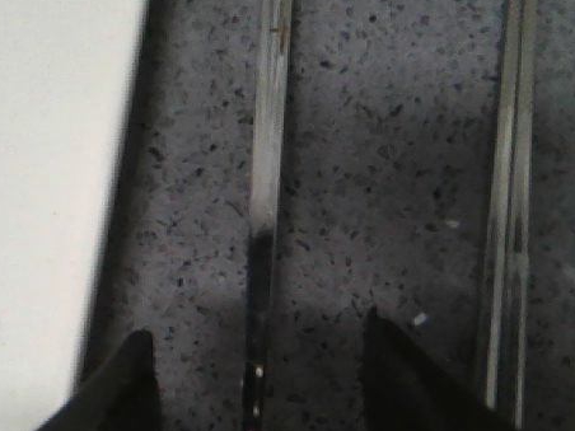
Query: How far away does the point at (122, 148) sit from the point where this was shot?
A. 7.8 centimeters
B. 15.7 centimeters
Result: B
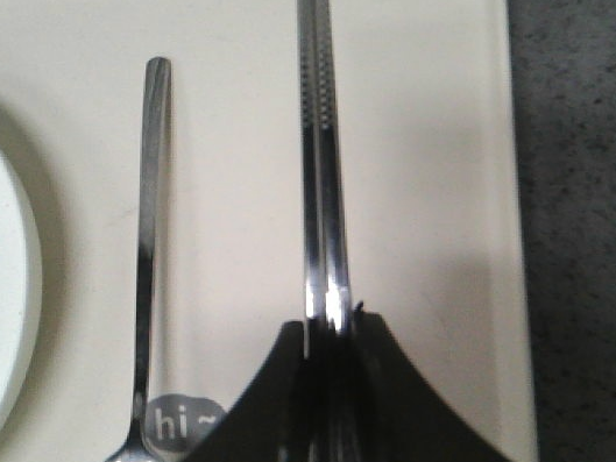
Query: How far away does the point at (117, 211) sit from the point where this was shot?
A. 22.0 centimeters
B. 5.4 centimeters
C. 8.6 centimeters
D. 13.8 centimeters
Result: A
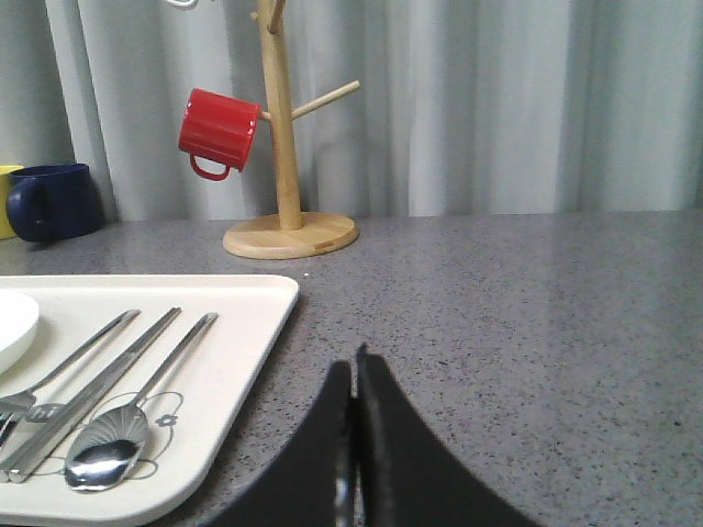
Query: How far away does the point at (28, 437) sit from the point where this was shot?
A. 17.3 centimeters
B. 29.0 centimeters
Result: B
